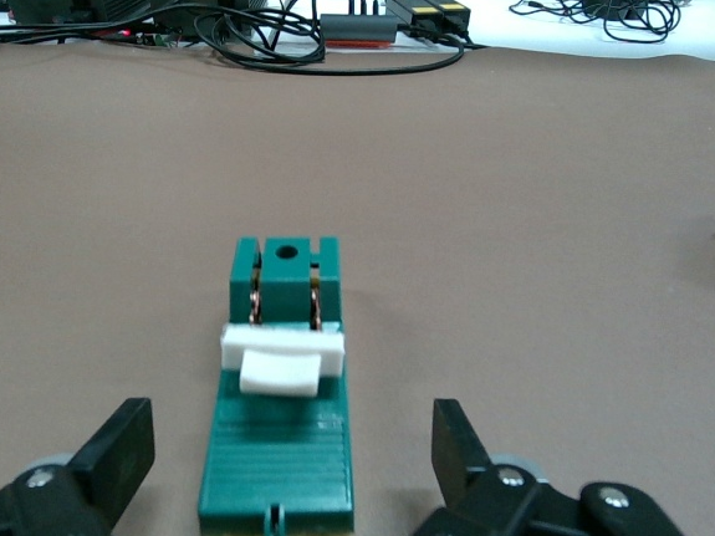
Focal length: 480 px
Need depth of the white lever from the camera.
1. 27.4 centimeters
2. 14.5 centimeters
2.
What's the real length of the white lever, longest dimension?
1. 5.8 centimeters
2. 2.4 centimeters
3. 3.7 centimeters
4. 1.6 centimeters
3.
